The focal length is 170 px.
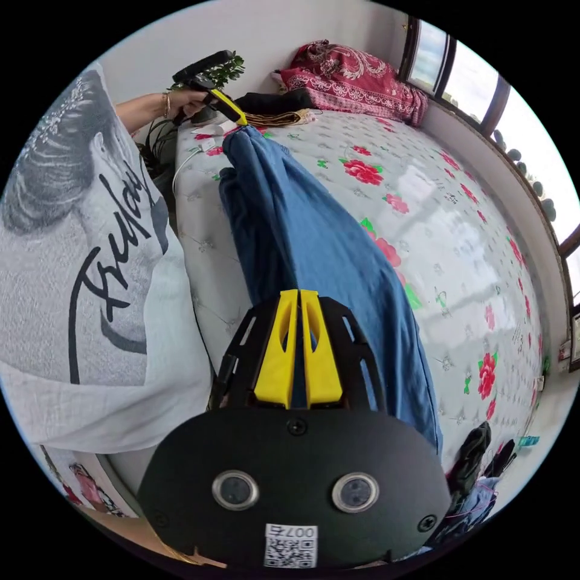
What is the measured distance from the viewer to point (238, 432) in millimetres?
43

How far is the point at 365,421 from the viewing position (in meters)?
0.044

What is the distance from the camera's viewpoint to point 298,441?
0.041m

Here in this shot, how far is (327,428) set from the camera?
0.044 meters

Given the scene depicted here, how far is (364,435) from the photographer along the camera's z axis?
0.040 m

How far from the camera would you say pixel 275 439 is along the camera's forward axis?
0.136 ft
